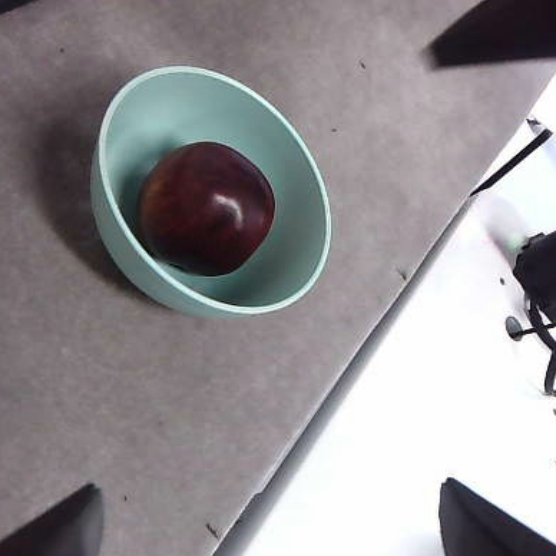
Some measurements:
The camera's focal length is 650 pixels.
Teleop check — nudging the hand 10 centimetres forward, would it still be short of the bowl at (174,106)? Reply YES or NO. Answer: YES
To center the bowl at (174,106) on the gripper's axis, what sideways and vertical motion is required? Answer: left 49 millimetres / up 68 millimetres
